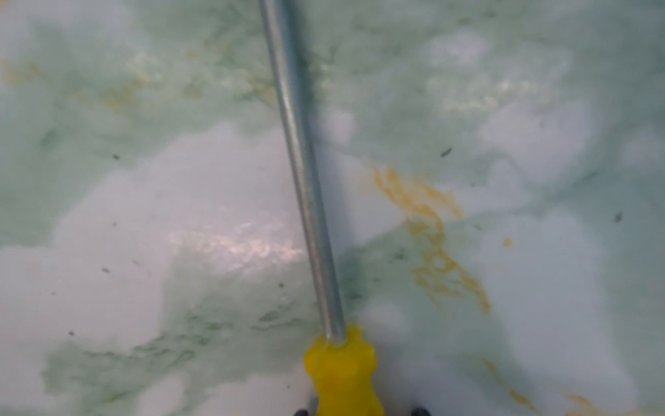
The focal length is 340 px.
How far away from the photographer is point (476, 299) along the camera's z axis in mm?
76

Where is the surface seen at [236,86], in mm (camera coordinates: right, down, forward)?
(-19, -23, 72)

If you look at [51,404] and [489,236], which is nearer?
[489,236]

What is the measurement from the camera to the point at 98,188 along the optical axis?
0.269 ft

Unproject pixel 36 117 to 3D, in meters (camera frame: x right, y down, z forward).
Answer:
(-0.064, -0.018, 0.080)

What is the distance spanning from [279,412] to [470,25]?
3.83 inches

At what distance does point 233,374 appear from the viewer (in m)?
0.090

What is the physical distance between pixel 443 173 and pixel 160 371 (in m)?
0.089

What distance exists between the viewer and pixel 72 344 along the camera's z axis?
95 millimetres

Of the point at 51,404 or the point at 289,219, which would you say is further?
the point at 51,404

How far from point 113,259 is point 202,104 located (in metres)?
0.043

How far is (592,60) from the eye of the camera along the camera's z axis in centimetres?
6.2

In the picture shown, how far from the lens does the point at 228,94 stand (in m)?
0.073

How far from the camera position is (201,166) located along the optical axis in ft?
0.254

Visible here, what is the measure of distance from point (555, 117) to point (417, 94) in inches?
1.06

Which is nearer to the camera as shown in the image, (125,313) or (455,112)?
(455,112)

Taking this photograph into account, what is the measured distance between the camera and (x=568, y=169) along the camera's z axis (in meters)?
0.067

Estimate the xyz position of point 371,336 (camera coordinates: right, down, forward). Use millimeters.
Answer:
(10, 30, 81)

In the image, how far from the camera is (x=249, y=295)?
0.084 m

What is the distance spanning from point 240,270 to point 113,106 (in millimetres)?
43
